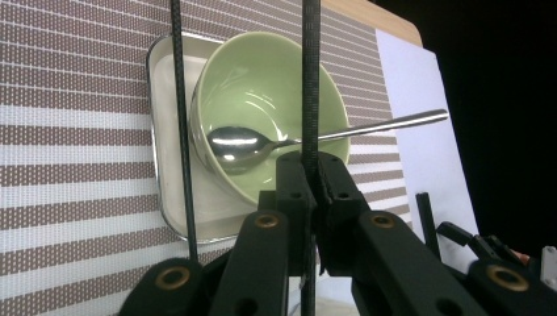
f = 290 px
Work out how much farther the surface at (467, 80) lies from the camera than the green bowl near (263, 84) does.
44.3 centimeters

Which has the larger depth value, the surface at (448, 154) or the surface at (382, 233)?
The surface at (448, 154)

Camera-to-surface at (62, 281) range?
15.6 centimeters

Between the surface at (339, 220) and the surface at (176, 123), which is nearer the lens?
The surface at (339, 220)

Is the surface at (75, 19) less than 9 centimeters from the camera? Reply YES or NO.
NO

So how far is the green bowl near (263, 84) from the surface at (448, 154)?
39.0 centimeters

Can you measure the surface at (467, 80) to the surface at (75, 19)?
76.5 centimeters

